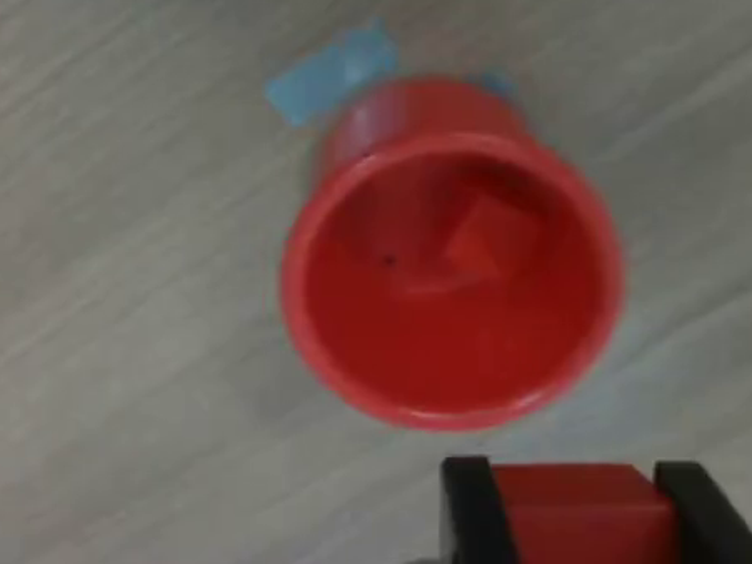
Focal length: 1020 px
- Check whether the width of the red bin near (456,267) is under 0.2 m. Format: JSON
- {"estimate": true}
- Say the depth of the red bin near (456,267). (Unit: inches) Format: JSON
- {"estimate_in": 14}
